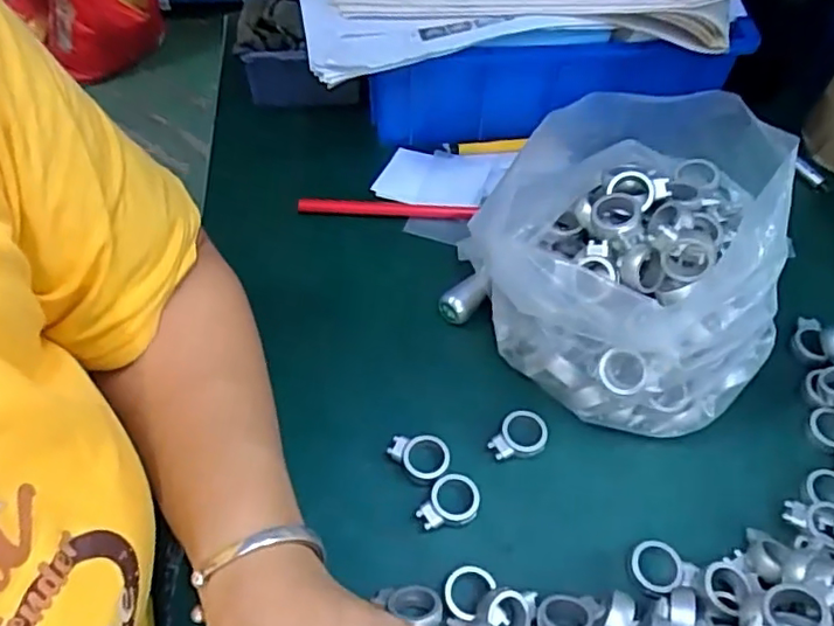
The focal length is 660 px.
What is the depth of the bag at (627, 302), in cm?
38.3
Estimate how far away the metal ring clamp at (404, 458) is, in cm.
36.7
